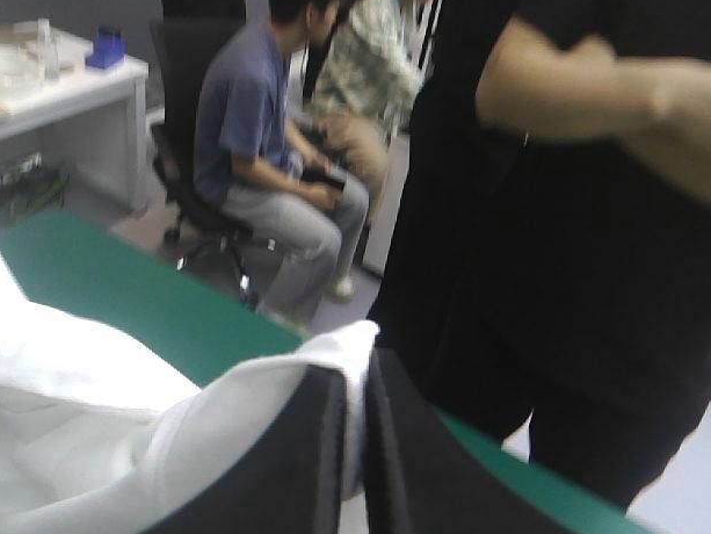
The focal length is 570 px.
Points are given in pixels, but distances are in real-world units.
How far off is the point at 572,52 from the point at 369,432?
1.971ft

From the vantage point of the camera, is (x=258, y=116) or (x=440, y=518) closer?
(x=440, y=518)

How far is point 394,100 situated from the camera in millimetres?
2036

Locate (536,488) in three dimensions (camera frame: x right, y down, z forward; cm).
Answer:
(22.3, 27.2, 73.2)

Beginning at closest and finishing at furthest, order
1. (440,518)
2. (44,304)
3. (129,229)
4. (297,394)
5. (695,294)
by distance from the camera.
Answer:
(440,518)
(297,394)
(695,294)
(44,304)
(129,229)

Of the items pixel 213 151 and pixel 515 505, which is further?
pixel 213 151

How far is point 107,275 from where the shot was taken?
87.3 cm

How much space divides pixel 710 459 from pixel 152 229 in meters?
2.10

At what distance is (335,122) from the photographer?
209.9 cm

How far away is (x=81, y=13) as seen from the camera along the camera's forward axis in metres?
2.33

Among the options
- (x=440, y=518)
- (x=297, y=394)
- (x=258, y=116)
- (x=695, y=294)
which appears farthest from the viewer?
(x=258, y=116)

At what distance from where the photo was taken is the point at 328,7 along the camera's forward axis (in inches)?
57.76

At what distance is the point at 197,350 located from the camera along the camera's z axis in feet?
2.60

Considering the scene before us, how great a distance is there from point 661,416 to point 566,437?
14.0 centimetres

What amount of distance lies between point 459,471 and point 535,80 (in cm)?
56.5

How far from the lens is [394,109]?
81.07 inches

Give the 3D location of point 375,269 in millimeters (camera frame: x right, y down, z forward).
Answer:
(81, 12, 2359)

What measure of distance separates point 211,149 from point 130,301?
34.21 inches

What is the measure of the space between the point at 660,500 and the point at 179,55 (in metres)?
1.86

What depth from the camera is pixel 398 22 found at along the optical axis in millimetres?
1900

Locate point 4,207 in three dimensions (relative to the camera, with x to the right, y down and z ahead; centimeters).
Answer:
(-132.5, -22.6, 215.8)

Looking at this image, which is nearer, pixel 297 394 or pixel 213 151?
pixel 297 394

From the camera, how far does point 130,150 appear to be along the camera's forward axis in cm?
226.1
